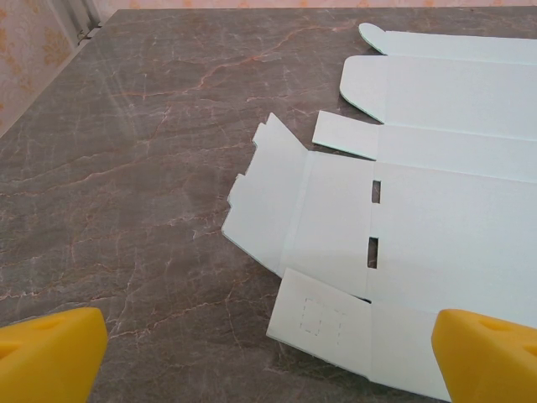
In the pointing direction, the distance still to close between the jaws and the paper box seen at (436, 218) is 4in.
For alignment with the paper box, the direction of travel is right.
